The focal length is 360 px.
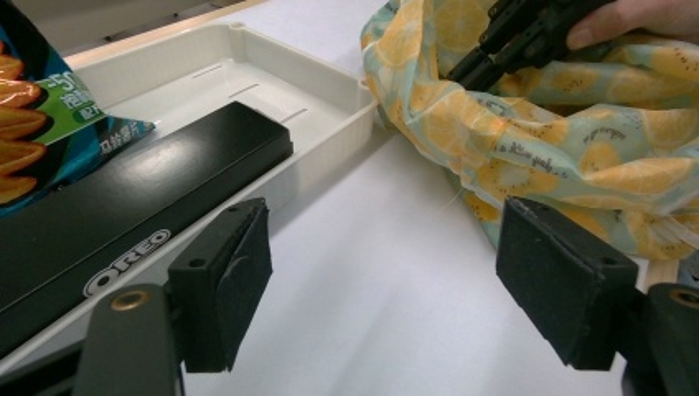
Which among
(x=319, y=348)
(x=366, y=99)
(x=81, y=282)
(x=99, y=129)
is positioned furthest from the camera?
(x=366, y=99)

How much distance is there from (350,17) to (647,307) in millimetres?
492

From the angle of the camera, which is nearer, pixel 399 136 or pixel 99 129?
pixel 99 129

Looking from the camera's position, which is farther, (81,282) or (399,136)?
(399,136)

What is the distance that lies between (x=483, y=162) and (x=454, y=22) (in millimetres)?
172

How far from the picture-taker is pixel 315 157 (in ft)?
0.78

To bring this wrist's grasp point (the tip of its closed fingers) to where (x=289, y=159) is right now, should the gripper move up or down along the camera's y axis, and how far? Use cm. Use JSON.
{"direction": "up", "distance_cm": 3.0}

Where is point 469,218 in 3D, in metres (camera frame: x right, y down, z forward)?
(0.083, 0.015, 0.245)

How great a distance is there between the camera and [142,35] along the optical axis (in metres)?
0.45

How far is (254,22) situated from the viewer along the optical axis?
0.45m

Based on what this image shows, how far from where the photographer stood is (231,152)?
195 millimetres

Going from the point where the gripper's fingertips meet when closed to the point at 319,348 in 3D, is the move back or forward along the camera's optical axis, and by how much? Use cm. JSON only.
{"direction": "forward", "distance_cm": 6.9}

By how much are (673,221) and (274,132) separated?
234 mm

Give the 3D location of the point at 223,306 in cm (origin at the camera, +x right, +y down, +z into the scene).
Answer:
(-2.5, 2.2, 7.1)

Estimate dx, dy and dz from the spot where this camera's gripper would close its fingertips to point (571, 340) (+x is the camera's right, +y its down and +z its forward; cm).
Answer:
(3.5, 2.3, -4.0)

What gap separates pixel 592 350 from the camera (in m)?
0.07

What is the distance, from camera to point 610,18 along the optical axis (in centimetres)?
22.4

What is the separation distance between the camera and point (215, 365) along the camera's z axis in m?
0.07

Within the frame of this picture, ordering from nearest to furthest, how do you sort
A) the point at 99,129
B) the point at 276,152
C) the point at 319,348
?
the point at 319,348 < the point at 276,152 < the point at 99,129

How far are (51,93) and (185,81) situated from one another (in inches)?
5.66

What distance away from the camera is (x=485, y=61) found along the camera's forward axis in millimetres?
282

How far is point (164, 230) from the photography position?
0.17 meters

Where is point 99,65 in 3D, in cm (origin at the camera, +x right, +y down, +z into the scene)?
(-20.3, -10.8, 28.9)

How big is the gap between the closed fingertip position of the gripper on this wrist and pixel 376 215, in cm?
13.2

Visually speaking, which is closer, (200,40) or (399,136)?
(399,136)

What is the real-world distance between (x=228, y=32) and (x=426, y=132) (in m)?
0.25
